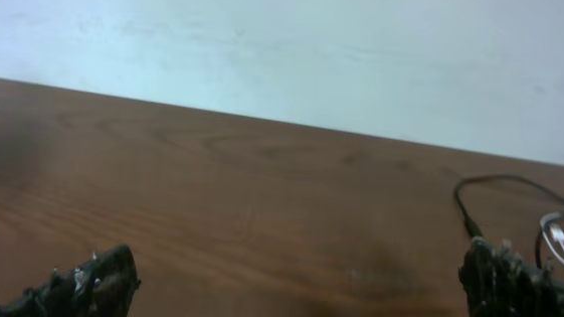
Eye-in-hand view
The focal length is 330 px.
estimated depth of point (14,18) - 63.4 cm.
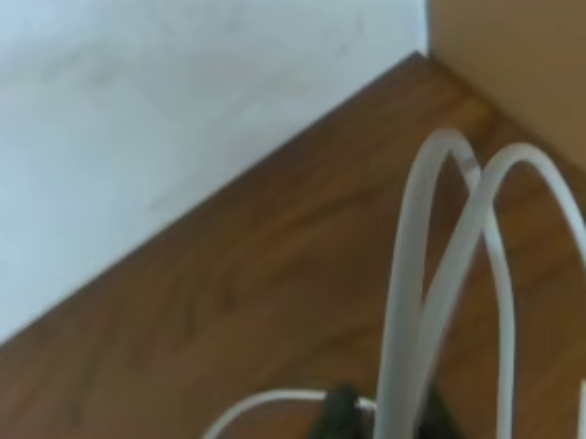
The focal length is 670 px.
estimated depth of point (551,150) - 35.9 cm.
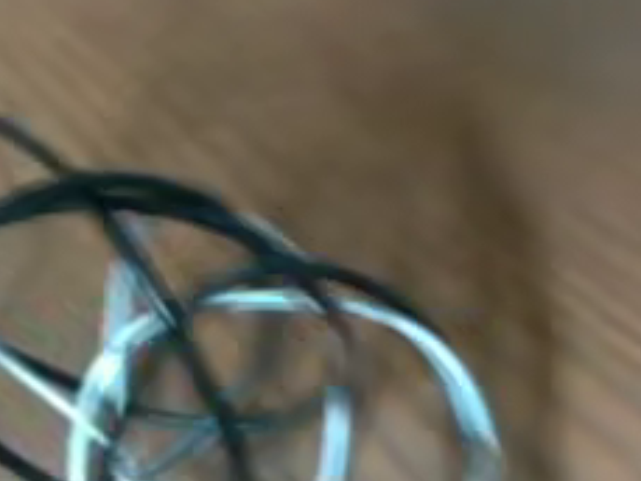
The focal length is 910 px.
estimated depth of point (468,185) - 27.6 cm.
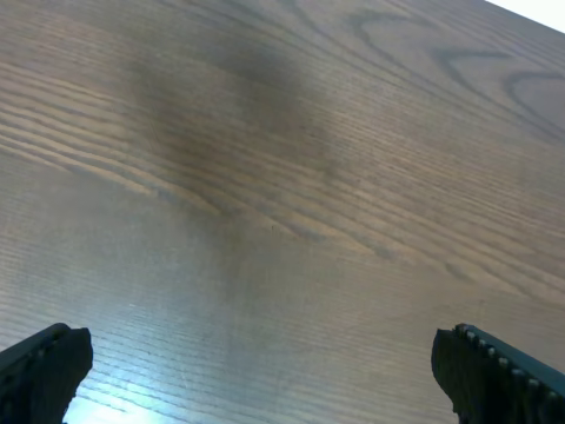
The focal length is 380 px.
estimated depth of point (391,174) - 40.9 cm.
